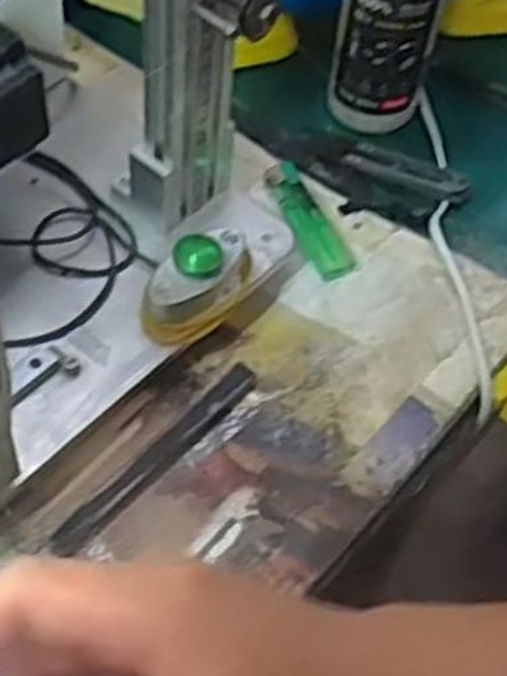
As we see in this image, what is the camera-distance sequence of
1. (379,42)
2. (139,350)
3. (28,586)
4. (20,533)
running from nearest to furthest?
(28,586)
(20,533)
(139,350)
(379,42)

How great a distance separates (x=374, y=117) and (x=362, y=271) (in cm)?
10.8

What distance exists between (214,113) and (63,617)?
27.4 centimetres

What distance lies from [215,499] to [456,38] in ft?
1.165

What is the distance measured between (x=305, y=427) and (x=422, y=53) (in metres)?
0.215

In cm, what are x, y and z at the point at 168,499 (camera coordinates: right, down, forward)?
(-3.8, 7.2, 42.1)

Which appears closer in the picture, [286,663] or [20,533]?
[286,663]

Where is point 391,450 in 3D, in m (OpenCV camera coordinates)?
(0.062, 0.051, 0.442)

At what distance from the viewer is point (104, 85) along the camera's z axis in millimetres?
546

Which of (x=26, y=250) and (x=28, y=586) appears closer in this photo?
(x=28, y=586)

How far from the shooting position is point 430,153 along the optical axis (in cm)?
55.9

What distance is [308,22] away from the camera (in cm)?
58.9

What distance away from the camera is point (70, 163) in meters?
0.516

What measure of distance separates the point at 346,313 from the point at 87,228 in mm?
135

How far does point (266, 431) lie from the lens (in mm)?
445

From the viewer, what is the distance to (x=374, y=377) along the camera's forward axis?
457 millimetres

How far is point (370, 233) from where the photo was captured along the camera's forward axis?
0.517 meters

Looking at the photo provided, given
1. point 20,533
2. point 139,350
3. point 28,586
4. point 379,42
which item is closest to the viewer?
point 28,586

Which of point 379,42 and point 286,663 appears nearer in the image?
point 286,663

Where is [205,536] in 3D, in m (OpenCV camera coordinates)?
(-0.021, 0.086, 0.413)

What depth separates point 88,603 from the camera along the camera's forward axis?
24.9 cm

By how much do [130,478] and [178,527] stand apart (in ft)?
0.098

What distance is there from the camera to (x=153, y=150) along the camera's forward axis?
1.495 ft
